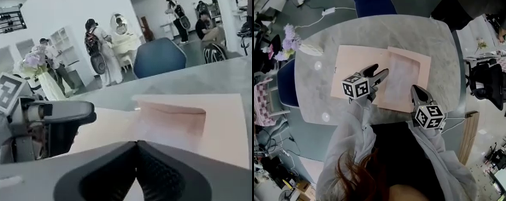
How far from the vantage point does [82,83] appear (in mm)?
3990

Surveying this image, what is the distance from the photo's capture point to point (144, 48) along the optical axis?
104.0 cm

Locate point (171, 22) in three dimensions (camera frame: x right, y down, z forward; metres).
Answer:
(1.714, -2.967, 4.182)

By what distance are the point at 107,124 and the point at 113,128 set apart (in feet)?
0.09

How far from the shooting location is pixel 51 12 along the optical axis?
3246 mm

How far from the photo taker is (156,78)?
0.54 m

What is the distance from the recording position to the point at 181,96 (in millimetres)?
254

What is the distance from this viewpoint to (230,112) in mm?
169

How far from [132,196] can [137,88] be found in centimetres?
39.6

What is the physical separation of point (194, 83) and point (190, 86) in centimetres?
1.6

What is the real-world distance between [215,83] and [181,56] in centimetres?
67.5

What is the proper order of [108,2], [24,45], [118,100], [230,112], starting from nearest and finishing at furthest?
[230,112] → [118,100] → [108,2] → [24,45]

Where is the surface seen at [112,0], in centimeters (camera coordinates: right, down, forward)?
(-40.0, -251.3, 268.5)

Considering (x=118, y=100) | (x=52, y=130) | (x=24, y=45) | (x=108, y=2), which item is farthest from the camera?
(x=24, y=45)

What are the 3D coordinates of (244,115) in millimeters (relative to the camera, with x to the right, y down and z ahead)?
(175, 29, 152)

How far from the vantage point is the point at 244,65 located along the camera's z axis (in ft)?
1.06

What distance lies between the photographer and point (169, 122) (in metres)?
0.27

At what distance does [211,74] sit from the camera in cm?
37.9

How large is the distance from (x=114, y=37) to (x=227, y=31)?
265.0 centimetres

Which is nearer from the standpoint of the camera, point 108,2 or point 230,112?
point 230,112

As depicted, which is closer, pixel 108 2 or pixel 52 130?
pixel 52 130

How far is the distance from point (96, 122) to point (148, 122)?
185mm

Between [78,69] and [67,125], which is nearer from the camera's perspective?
[67,125]
